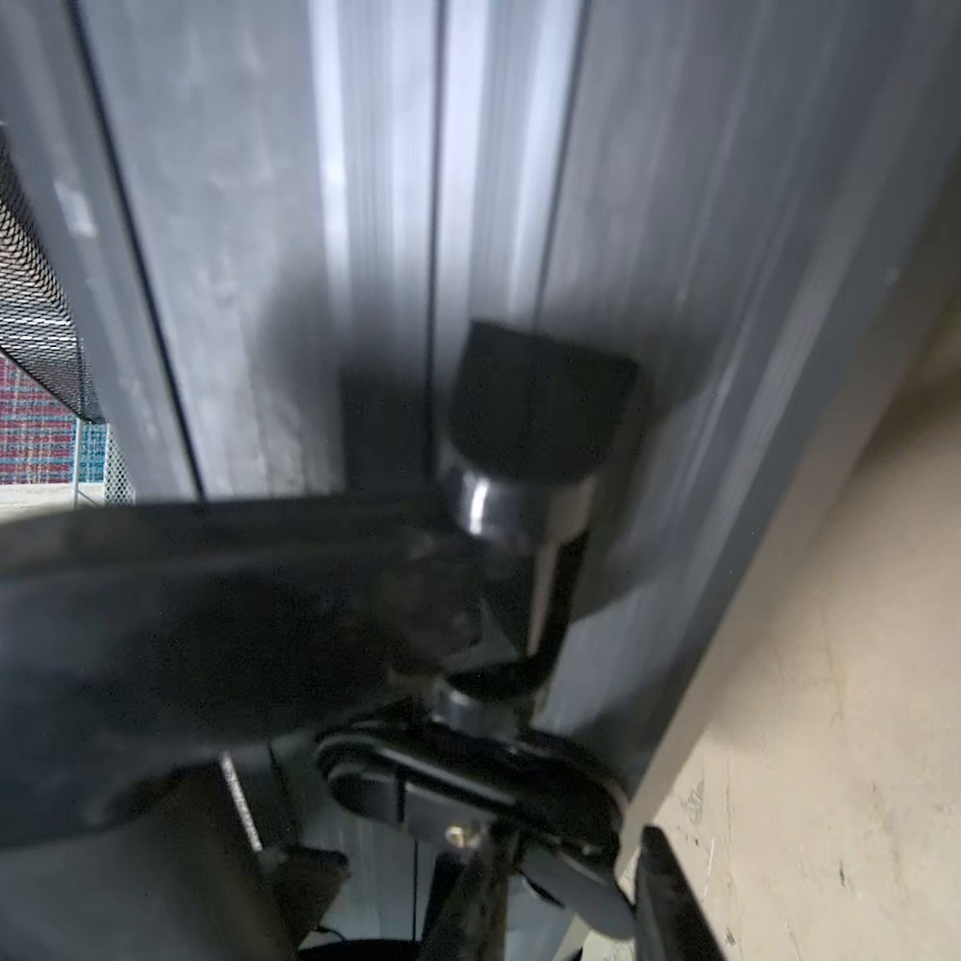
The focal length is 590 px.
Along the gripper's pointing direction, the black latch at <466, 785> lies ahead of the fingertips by 5 millimeters.
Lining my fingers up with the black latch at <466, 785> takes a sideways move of 17 millimeters left.
